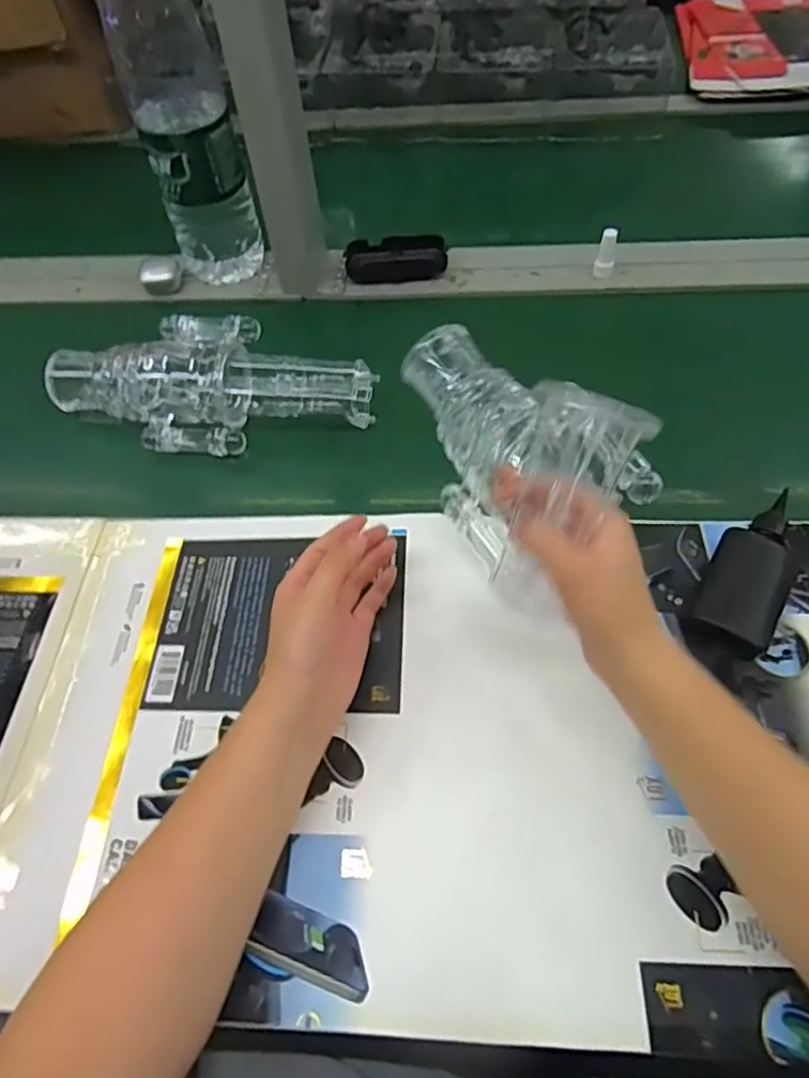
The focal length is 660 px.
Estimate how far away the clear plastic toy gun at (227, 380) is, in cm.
59.3
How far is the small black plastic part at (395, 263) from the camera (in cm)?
72.7
